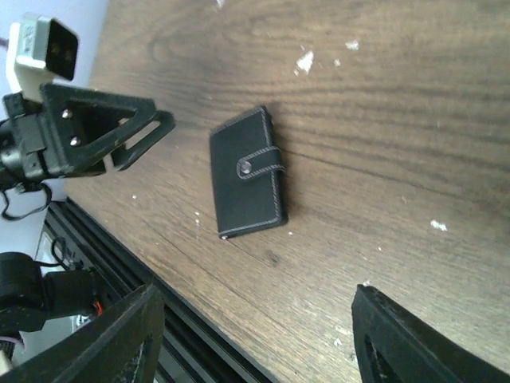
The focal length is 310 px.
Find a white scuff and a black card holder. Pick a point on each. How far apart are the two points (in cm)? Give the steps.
White scuff: at (304, 64), depth ≈ 26.8 cm
Black card holder: at (247, 167), depth ≈ 26.5 cm
Offset in the image plane ≈ 10.2 cm
Depth offset = 26.8 - 26.5 = 0.3 cm
Total distance = √(offset in the image plane² + depth offset²) = √(10.2² + 0.3²) = 10.2 cm
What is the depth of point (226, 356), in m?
0.29
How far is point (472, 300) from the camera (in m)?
0.17
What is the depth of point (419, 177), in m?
0.20
